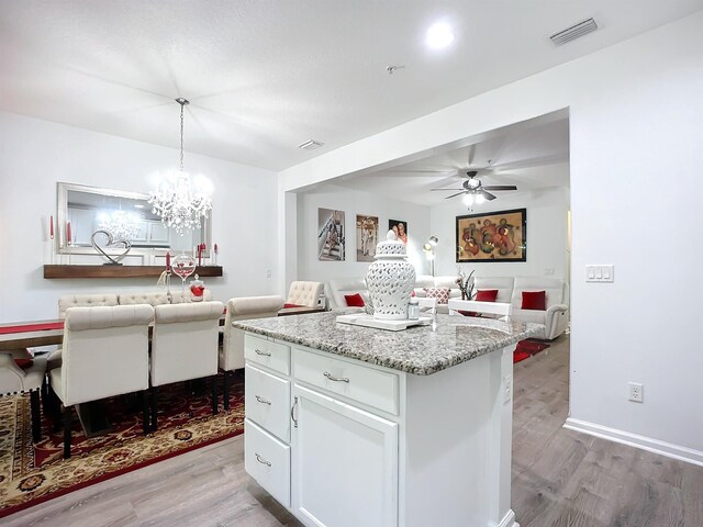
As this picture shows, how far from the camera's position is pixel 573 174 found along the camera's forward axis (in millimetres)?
2414

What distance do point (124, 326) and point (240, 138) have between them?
2.56 m

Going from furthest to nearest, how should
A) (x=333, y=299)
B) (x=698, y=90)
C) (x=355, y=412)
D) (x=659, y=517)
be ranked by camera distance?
(x=333, y=299) → (x=698, y=90) → (x=659, y=517) → (x=355, y=412)

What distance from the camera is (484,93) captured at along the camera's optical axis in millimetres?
2879

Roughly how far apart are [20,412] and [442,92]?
4143mm

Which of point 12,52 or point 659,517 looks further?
point 12,52

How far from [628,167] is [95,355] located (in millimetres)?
3427

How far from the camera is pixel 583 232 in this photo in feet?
7.75

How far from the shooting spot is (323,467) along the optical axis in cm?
122

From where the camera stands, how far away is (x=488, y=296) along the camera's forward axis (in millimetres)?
6168

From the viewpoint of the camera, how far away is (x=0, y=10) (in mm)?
1947

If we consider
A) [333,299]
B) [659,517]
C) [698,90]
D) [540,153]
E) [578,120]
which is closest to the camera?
[659,517]

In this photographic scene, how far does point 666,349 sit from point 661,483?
28.7 inches

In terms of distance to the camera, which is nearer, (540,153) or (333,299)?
(540,153)

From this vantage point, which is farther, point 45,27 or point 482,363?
point 45,27

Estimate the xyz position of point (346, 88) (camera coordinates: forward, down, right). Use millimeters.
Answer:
(2857, -1435, -40)

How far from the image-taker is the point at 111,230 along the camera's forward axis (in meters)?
3.79

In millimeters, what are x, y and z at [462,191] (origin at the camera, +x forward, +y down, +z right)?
(5332, -1099, 1703)

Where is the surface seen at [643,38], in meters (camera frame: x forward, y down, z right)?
(2.15, -1.39, 1.80)

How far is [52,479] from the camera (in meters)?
1.78

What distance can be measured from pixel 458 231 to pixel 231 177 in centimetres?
465

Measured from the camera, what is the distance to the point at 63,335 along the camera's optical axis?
2098 mm

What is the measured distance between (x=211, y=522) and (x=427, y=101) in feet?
10.6
